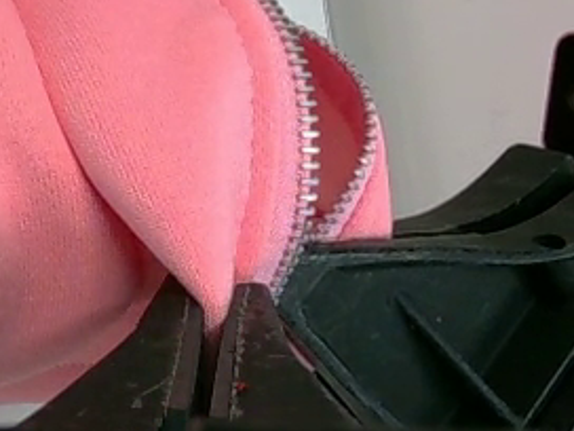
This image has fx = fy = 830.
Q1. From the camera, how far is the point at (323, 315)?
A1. 0.174 m

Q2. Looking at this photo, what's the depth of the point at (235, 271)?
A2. 0.140 m

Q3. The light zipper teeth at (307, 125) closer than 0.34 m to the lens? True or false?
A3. True

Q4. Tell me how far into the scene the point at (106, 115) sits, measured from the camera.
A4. 0.133 m

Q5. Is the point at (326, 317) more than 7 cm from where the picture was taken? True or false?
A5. True

